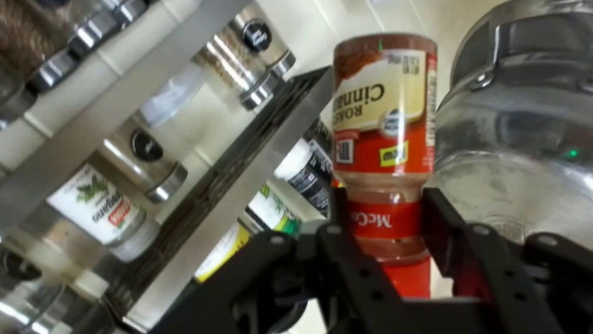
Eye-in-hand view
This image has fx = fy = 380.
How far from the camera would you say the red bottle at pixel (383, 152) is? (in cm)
It's 14.3 cm away.
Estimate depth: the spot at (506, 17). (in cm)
Approximately 31.1 cm.
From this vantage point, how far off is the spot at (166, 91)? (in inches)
13.3 in, roughly.
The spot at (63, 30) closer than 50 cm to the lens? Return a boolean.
True
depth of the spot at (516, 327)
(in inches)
The depth is 2.9 in.
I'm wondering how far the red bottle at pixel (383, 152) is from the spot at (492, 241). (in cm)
Approximately 4.8 cm.
